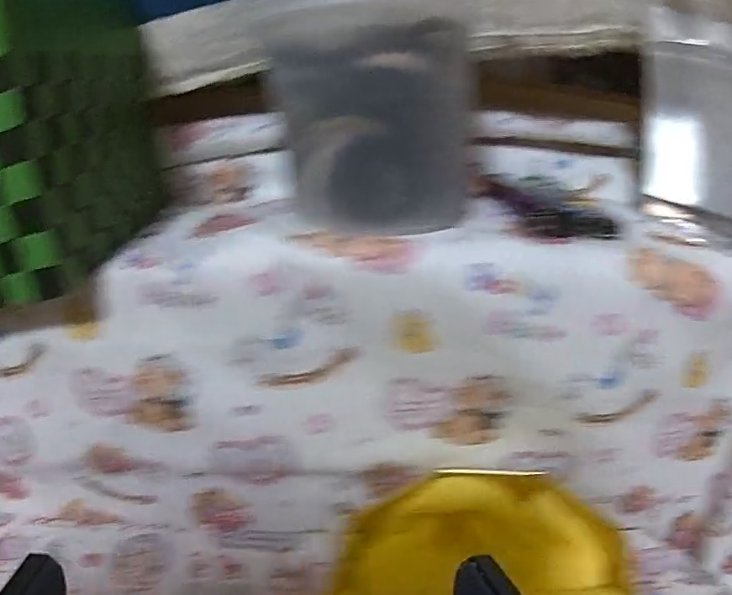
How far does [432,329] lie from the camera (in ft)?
0.62

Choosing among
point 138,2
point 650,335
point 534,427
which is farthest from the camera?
point 138,2

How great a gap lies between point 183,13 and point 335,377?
0.675ft

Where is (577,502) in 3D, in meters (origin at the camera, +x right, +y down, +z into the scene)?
(0.094, 0.080, 0.194)

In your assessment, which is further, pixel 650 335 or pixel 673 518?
pixel 673 518

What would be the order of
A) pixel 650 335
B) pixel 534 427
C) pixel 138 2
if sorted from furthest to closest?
pixel 138 2, pixel 534 427, pixel 650 335

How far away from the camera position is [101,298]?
0.18 meters

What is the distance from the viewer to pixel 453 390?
0.667 ft

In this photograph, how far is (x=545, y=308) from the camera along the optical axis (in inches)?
7.19

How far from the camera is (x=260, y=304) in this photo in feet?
0.62

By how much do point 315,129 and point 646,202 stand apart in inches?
6.79

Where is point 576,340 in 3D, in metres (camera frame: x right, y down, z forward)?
(0.081, 0.013, 0.186)

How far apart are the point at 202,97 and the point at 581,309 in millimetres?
220

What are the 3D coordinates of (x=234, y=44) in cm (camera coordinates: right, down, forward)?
(-6.0, -13.8, 24.4)

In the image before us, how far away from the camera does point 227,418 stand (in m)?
0.20

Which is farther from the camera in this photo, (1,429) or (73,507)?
(73,507)

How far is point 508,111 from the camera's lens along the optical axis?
0.904 feet

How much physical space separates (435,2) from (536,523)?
0.21 m

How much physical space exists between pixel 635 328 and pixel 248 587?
0.20 metres

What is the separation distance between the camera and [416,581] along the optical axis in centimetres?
18.1

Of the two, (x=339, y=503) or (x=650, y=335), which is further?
(x=339, y=503)

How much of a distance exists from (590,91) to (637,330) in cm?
18.4

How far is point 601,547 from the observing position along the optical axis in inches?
7.09
